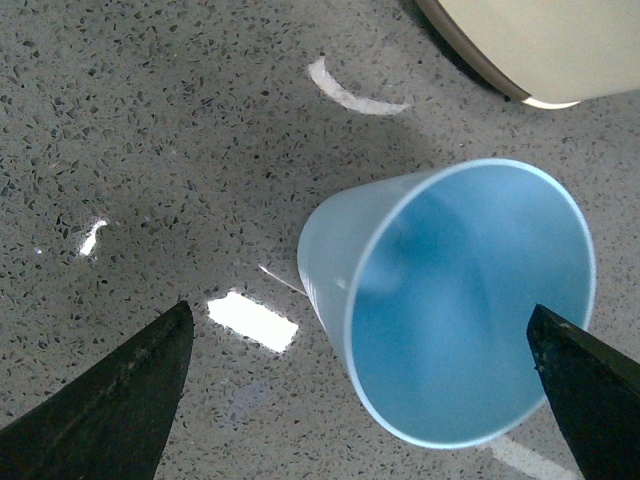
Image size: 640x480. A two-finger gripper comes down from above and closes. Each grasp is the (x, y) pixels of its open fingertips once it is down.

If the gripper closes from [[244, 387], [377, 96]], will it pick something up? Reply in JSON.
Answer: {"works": false, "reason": "slips"}

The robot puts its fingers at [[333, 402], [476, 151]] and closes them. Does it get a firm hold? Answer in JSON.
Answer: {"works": true}

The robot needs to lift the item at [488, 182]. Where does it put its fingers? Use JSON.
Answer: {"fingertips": [[342, 388], [438, 155]]}

